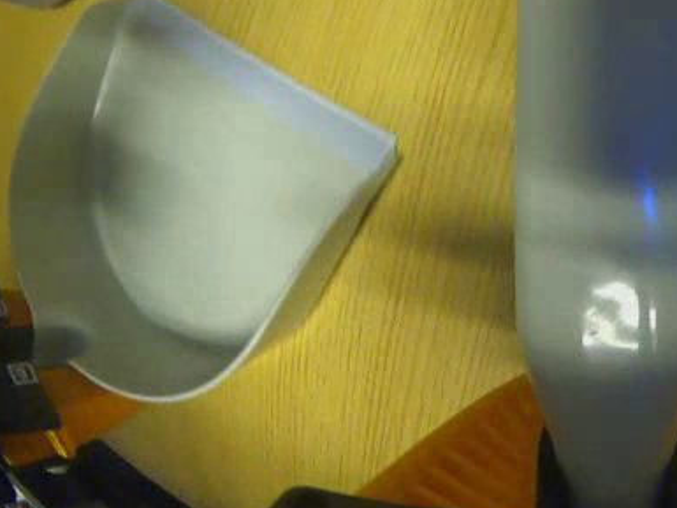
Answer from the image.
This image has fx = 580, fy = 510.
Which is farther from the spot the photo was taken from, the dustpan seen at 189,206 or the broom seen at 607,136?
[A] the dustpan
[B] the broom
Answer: A
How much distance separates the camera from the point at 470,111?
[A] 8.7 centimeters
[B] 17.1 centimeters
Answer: B
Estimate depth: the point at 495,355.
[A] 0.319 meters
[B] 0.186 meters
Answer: B
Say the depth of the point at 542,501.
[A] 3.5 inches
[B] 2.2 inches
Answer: A
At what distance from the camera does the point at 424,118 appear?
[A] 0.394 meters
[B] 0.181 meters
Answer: B
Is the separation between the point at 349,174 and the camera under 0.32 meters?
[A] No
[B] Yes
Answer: B
